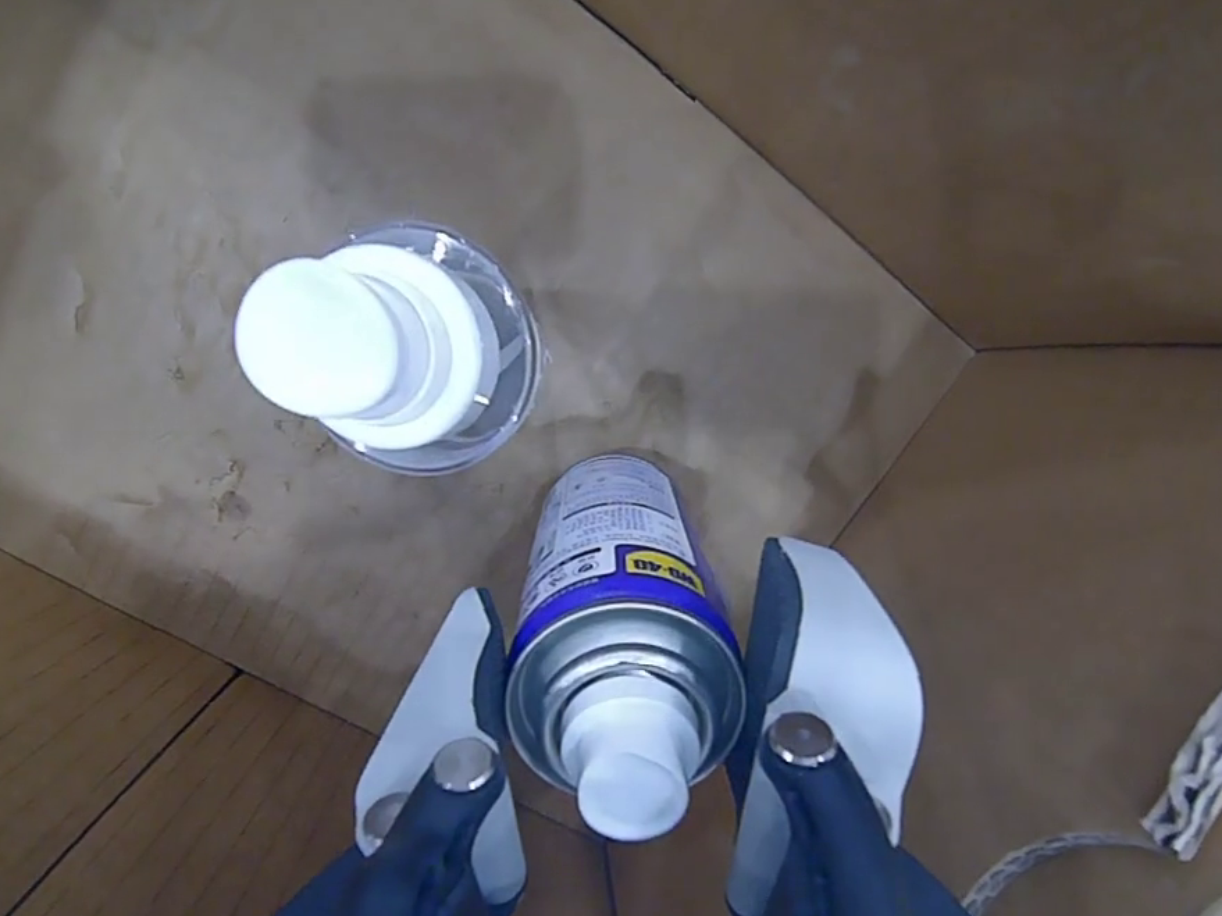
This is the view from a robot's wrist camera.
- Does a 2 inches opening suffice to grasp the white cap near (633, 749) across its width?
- Yes
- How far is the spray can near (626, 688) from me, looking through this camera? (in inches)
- 3.8 inches
